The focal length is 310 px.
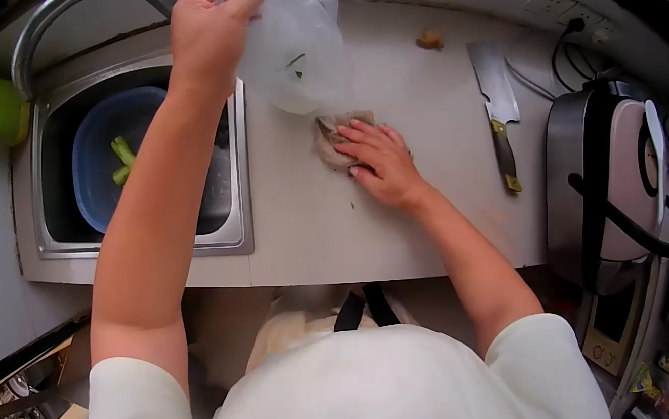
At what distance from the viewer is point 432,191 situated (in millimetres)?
416

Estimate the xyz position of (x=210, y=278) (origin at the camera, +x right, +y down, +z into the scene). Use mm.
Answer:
(-204, 114, 478)

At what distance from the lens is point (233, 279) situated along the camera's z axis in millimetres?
475

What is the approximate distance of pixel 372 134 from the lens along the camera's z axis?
44.7 centimetres

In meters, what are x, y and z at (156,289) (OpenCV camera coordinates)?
(-0.139, 0.062, 0.211)

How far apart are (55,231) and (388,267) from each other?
2.252ft

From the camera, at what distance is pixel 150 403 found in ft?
0.502

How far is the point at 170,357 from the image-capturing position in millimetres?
213

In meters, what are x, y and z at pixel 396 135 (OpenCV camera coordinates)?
(0.094, -0.112, 0.455)

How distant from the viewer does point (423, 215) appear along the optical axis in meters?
0.410

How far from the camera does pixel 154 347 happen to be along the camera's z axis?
0.202 meters

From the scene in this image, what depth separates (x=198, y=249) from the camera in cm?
48.4

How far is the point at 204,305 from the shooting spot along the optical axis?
4.558 ft

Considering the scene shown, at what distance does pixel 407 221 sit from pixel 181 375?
380 millimetres
